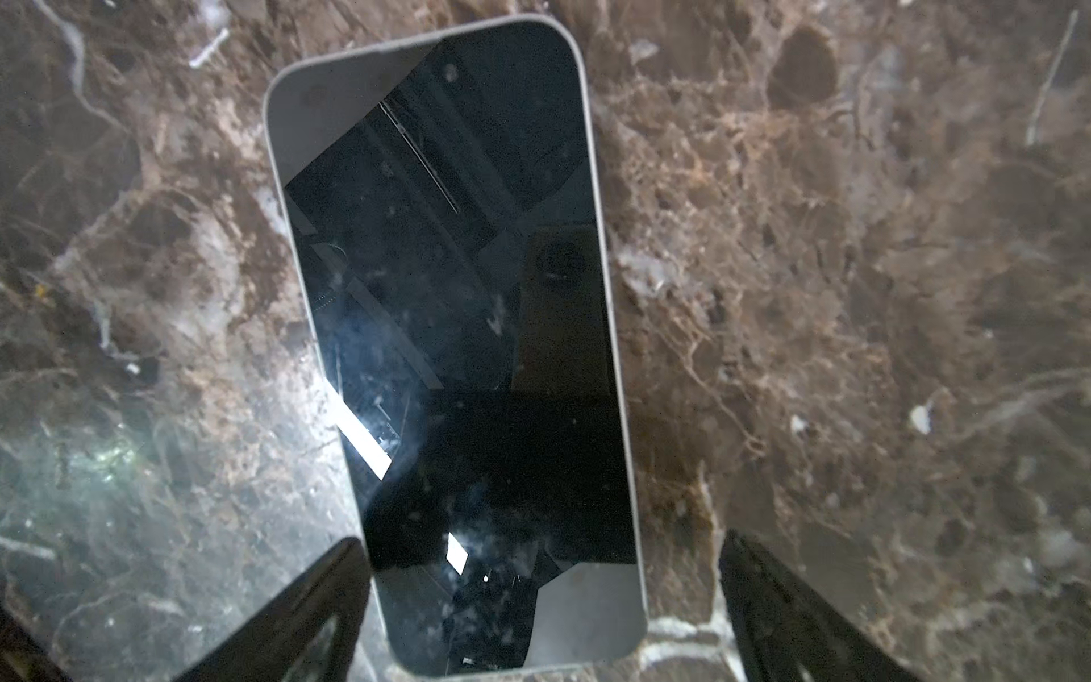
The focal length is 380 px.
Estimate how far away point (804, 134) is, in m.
0.089
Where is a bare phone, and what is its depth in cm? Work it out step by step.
Location: (429, 136)
Endpoints: (326, 376), (613, 329)
Size in the image = √((613 - 326)² + (376 - 329)²) = 291 px
Actual size ≈ 7.0 cm
Depth = focal length × actual size / size in the image = 380 × 7.0 / 291 = 9.1 cm
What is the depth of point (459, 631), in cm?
10.3
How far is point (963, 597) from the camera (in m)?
0.103
